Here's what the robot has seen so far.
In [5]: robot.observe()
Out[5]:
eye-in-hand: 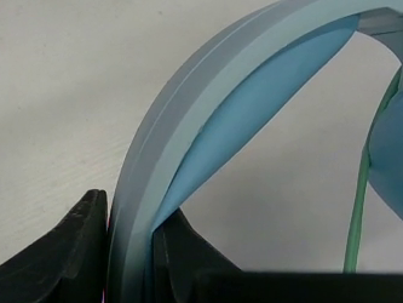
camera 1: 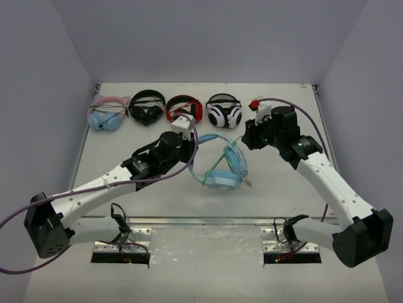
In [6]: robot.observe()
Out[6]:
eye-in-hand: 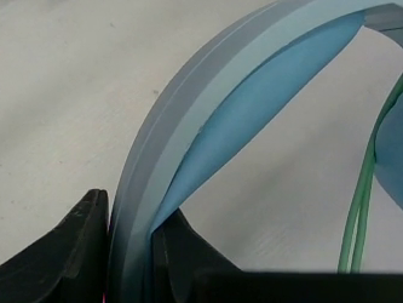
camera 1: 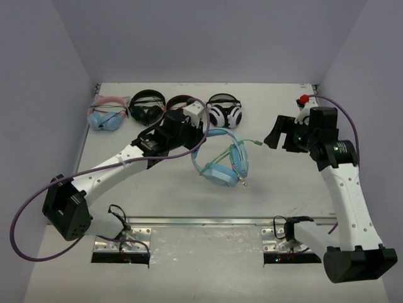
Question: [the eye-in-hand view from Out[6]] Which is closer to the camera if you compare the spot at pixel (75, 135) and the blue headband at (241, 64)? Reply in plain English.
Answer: In the depth comparison of the spot at pixel (75, 135) and the blue headband at (241, 64), the closer one is the blue headband at (241, 64).

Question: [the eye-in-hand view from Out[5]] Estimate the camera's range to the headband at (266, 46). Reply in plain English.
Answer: The distance from the camera to the headband at (266, 46) comes out to 11.4 cm.

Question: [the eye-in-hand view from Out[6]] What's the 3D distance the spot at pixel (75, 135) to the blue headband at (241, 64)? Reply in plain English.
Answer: Between the spot at pixel (75, 135) and the blue headband at (241, 64), the distance is 25.6 cm.

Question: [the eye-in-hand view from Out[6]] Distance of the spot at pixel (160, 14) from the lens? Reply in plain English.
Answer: The distance between the lens and the spot at pixel (160, 14) is 38.3 cm.

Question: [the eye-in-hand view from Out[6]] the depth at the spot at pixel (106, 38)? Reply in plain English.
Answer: The camera is separated from the spot at pixel (106, 38) by 36.6 cm.

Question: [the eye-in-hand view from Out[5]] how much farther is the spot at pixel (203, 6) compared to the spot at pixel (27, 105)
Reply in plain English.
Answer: The offset in depth of the spot at pixel (203, 6) relative to the spot at pixel (27, 105) is 6.7 cm.

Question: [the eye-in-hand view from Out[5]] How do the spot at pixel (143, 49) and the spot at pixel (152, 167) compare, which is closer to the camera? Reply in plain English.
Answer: When the spot at pixel (143, 49) and the spot at pixel (152, 167) are compared by distance to the camera, the closer is the spot at pixel (152, 167).

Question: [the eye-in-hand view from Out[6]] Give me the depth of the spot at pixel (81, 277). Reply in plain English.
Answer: From where the picture was taken, the spot at pixel (81, 277) is about 8.5 cm away.

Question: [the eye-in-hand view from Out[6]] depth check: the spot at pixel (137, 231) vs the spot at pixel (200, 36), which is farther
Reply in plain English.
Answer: Given the spot at pixel (137, 231) and the spot at pixel (200, 36), the farther one from the lens is the spot at pixel (200, 36).

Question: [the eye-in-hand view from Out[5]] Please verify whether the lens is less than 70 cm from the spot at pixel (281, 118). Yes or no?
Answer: yes

